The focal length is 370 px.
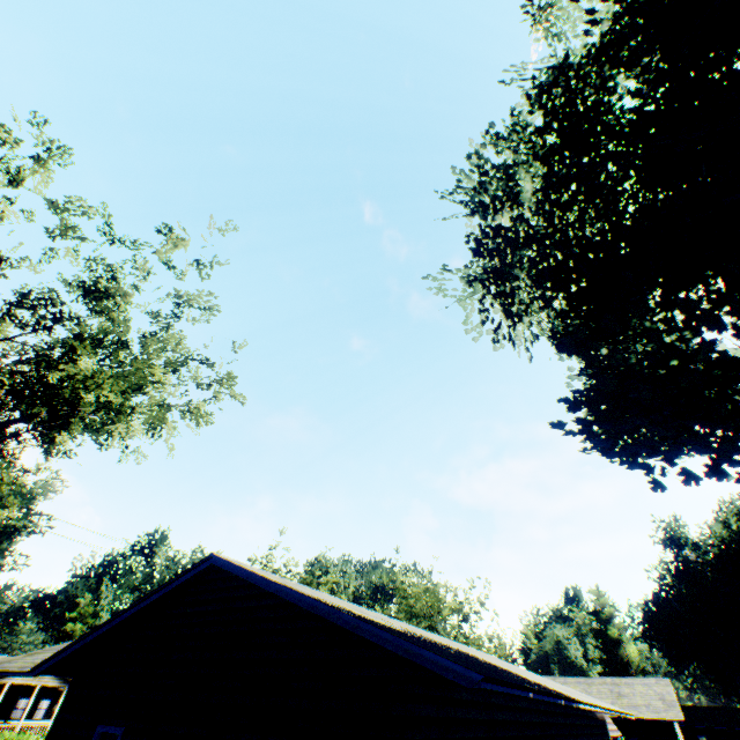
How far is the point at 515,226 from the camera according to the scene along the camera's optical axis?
496 inches

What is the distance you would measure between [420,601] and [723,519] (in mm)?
52613

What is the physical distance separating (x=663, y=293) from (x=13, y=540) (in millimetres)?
77735

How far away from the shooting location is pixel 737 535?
5784cm

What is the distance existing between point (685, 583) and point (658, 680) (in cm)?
4932

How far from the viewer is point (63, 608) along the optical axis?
2562 inches

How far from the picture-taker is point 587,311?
12805mm

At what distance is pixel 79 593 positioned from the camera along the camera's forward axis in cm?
6075

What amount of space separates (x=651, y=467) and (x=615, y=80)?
53.1 feet

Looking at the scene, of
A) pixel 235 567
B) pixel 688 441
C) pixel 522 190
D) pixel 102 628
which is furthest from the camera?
pixel 522 190

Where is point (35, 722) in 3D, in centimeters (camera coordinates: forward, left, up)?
(3306, 2991, -3146)

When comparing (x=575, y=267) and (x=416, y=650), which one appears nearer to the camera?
(x=416, y=650)

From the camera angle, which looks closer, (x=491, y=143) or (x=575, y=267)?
(x=575, y=267)

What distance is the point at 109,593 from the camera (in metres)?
62.9

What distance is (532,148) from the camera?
14.7 meters

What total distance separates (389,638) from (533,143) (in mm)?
16921

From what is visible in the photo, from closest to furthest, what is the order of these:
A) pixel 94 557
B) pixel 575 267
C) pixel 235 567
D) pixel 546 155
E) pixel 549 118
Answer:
pixel 235 567, pixel 546 155, pixel 575 267, pixel 549 118, pixel 94 557

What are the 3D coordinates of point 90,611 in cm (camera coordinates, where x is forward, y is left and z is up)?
(5653, 4266, -3683)

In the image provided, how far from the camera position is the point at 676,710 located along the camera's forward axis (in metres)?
22.1

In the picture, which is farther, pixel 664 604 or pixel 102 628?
pixel 664 604

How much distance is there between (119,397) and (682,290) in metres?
17.7

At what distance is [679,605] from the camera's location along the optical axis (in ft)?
175

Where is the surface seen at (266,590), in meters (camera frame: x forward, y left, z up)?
(8.24, 2.31, -4.91)
